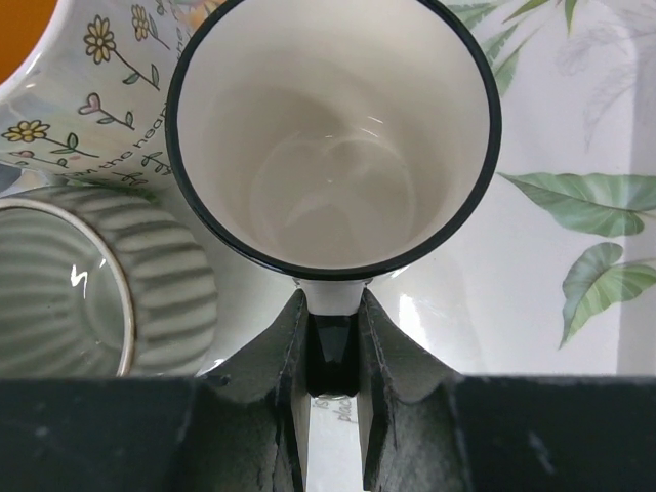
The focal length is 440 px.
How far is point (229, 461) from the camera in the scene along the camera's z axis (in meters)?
0.05

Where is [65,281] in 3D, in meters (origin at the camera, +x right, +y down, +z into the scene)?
(-0.126, 0.017, 0.215)

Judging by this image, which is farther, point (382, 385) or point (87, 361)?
point (87, 361)

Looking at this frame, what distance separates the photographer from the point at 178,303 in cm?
16.3

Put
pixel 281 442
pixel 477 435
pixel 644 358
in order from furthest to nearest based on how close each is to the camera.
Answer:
pixel 644 358 → pixel 281 442 → pixel 477 435

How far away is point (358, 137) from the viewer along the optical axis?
14.9cm

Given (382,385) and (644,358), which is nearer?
(382,385)

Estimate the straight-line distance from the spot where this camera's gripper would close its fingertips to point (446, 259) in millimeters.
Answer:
87

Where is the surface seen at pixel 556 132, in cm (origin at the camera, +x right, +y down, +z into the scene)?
(11.1, -5.5, 21.2)

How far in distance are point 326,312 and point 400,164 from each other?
55mm

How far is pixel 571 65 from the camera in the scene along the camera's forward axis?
0.695ft

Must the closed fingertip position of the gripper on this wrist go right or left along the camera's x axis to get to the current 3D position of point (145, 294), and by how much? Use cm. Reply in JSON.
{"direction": "left", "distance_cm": 6.3}

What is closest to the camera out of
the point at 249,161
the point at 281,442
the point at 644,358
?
the point at 281,442

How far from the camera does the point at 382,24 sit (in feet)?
0.38

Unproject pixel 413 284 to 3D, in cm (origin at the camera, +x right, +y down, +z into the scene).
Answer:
(4.2, 1.9, 21.6)

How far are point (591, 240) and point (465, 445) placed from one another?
21.6 cm

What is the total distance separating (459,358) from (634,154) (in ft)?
0.43

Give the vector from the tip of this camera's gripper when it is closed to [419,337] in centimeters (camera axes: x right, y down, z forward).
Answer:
(4.3, 2.8, 6.6)

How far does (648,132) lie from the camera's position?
20.5cm

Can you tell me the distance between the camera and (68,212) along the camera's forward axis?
0.482 ft

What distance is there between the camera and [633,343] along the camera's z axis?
0.20m

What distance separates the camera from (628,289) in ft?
0.68

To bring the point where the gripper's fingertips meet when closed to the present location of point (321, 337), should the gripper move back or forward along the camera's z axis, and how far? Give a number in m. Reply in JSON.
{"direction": "back", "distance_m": 0.031}

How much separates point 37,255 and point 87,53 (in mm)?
113

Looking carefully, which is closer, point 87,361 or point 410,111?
point 410,111

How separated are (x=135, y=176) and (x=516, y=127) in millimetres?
176
